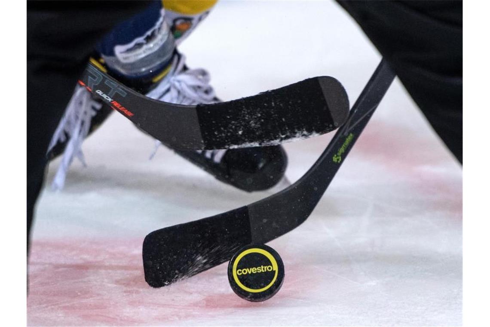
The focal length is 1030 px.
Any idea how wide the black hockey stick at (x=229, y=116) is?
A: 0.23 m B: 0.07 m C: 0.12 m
B: 0.07 m
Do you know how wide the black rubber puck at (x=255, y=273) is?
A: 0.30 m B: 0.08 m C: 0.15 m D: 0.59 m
B: 0.08 m
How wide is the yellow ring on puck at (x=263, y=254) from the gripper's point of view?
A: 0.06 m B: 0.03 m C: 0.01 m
A: 0.06 m
